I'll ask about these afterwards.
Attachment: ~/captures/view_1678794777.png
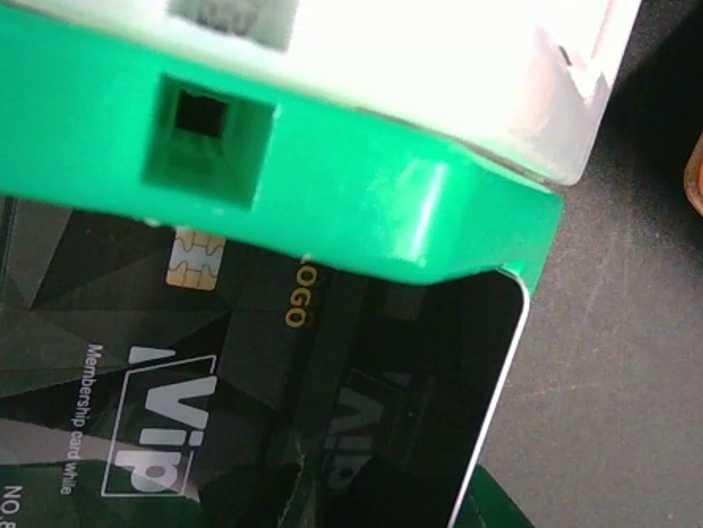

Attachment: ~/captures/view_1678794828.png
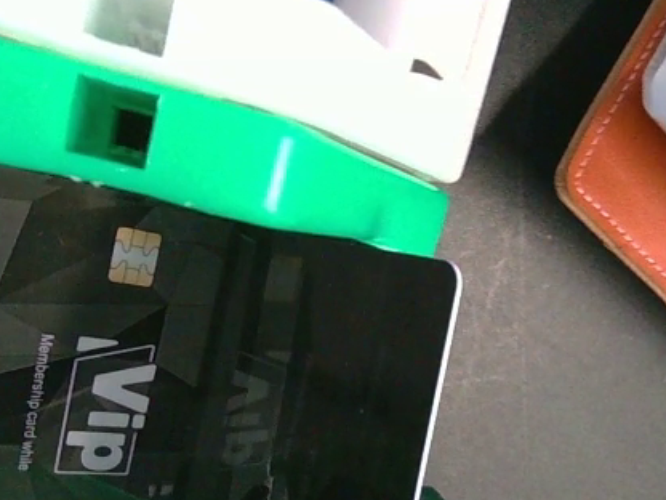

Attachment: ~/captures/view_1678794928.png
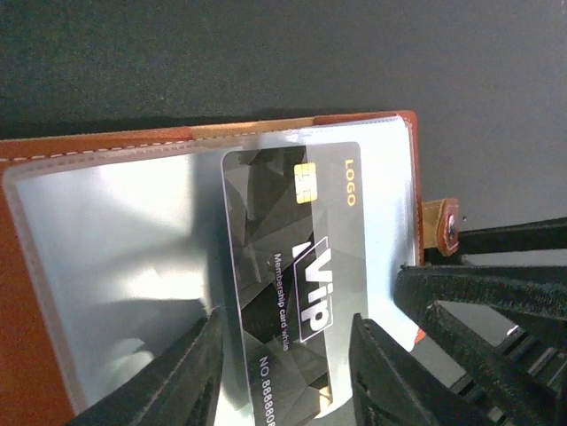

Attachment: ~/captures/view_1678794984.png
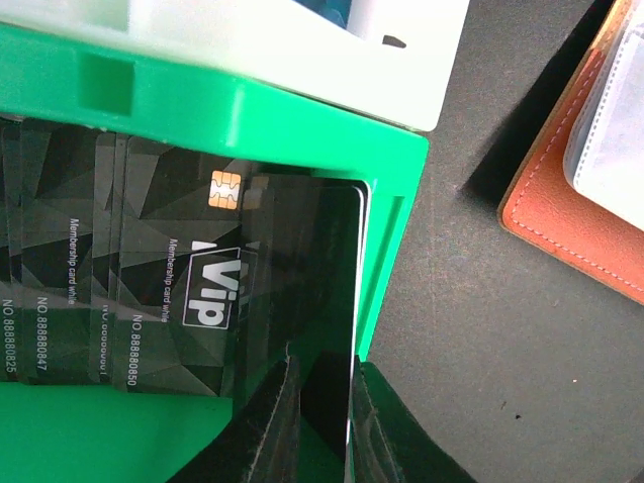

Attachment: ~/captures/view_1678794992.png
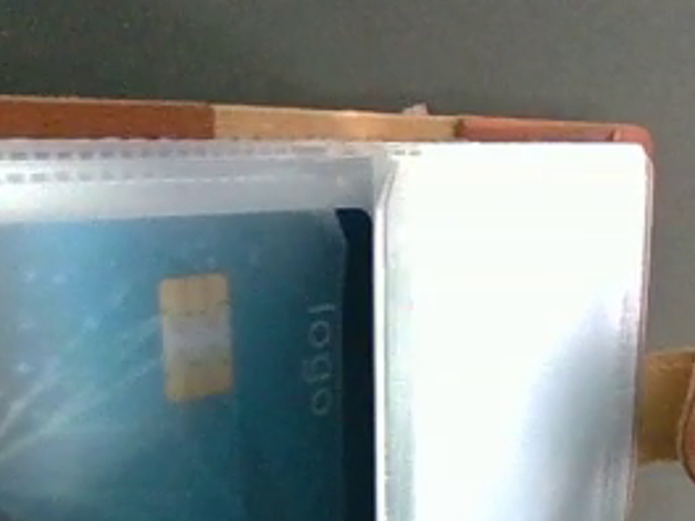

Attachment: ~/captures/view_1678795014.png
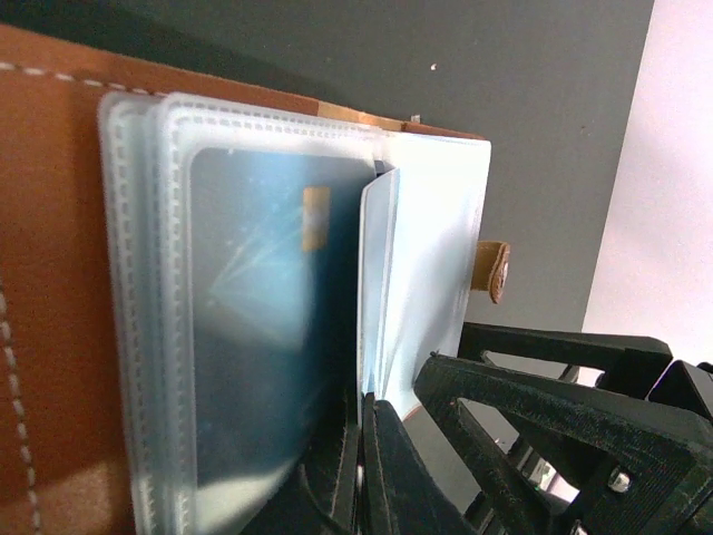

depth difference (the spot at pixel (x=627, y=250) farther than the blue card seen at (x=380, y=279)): 47.2 cm.
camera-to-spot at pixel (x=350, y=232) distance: 10.0 cm.
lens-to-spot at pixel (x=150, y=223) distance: 6.1 cm.
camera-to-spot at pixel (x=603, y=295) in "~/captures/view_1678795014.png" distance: 60.7 cm.
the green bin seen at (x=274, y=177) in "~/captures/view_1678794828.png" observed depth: 6.0 cm.
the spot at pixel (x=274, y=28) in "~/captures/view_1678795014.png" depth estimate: 8.3 cm.
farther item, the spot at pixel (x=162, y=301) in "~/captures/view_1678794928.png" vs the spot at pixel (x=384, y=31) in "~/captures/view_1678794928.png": The spot at pixel (x=384, y=31) in "~/captures/view_1678794928.png".
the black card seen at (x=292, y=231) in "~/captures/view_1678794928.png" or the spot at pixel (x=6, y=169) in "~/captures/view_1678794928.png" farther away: The black card seen at (x=292, y=231) in "~/captures/view_1678794928.png".
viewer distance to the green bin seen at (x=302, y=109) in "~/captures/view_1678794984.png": 6.6 cm.
